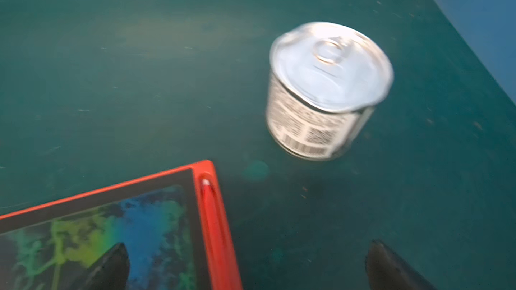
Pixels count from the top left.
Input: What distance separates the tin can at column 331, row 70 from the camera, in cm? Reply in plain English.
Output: From where the picture was taken, the tin can at column 331, row 70 is about 16.5 centimeters away.
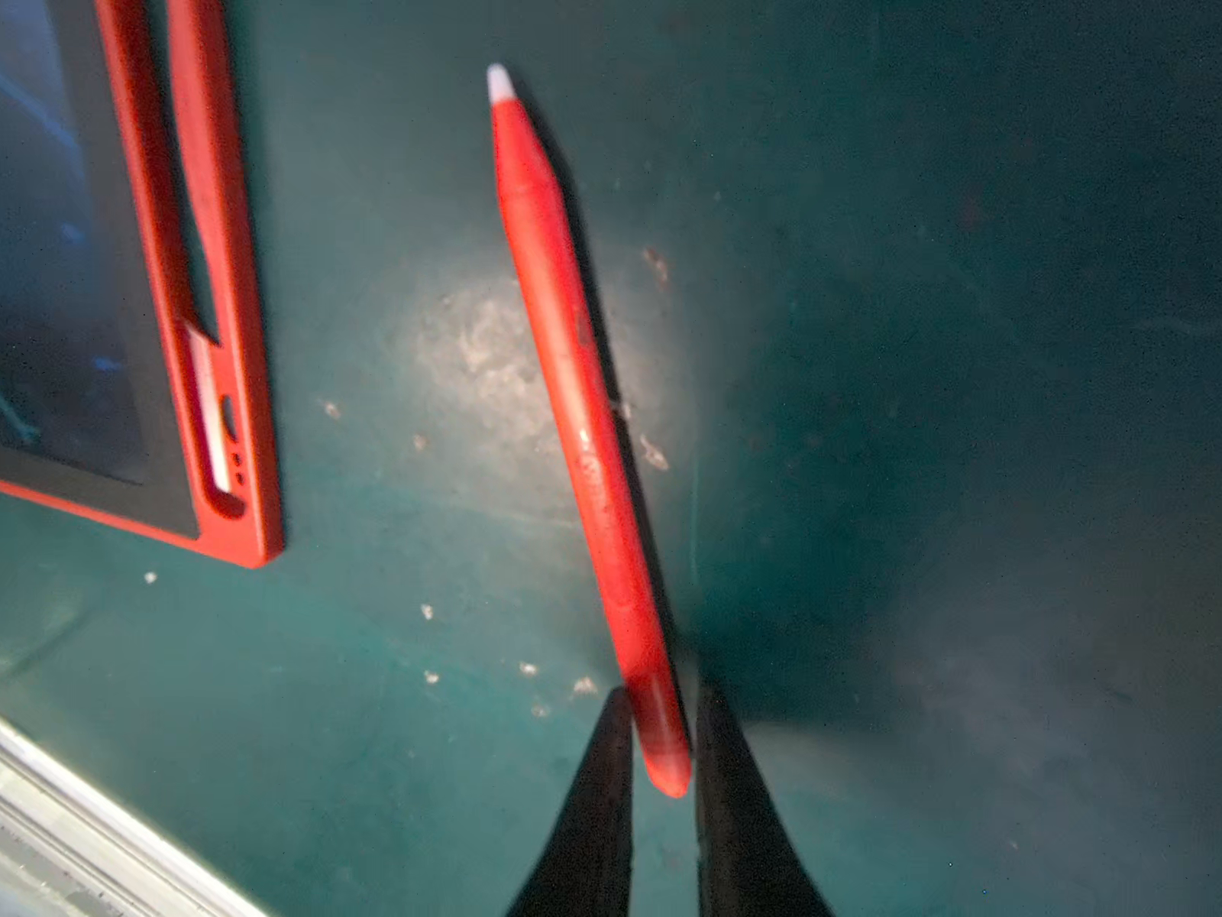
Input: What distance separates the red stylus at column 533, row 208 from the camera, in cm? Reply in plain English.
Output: From where the picture was taken, the red stylus at column 533, row 208 is about 6.6 centimeters away.
